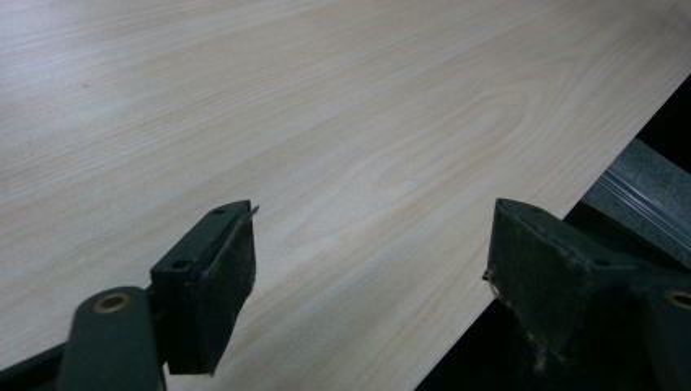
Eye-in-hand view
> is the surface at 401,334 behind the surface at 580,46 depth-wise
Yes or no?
no
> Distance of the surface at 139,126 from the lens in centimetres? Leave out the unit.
15.0
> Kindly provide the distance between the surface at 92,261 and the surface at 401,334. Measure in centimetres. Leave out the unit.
10.7
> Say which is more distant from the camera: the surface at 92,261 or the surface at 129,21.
surface at 129,21
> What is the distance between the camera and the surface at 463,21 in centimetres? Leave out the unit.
25.2
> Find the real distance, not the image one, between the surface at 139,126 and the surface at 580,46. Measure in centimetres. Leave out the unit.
30.5
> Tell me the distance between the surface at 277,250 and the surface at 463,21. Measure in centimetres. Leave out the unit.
21.9
